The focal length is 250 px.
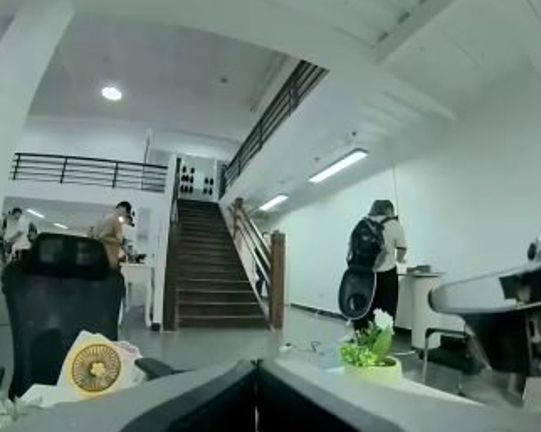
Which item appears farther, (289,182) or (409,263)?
(289,182)

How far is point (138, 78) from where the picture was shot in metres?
5.34

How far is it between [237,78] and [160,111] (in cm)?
241.1

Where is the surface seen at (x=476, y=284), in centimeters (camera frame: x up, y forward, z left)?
(-5.5, 17.9, -17.6)

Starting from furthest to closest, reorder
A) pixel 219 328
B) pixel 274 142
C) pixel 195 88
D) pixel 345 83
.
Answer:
pixel 195 88 → pixel 274 142 → pixel 219 328 → pixel 345 83

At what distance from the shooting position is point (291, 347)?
2302mm

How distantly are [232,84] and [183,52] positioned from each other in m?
1.50

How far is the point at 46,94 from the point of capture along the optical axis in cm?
508.0

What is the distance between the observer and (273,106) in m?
4.38

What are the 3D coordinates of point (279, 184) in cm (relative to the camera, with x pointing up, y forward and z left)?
(62.6, 495.3, -18.0)

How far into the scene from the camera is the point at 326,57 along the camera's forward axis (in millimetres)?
1841

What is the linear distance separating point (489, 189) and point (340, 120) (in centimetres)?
176.4

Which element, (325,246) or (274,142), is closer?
(274,142)

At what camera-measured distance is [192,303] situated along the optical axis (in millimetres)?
3148

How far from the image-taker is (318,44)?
1.77 metres

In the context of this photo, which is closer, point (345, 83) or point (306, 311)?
point (345, 83)

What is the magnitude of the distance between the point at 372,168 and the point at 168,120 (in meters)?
5.64

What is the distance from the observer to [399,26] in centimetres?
167.7

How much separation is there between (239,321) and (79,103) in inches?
280.62

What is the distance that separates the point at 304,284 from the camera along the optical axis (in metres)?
4.88

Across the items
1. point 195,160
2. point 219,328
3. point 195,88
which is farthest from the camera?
point 195,160

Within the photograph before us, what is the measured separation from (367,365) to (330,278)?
13.116 feet

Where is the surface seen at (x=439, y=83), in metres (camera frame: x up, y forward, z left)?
(1.387, 2.235, -1.730)
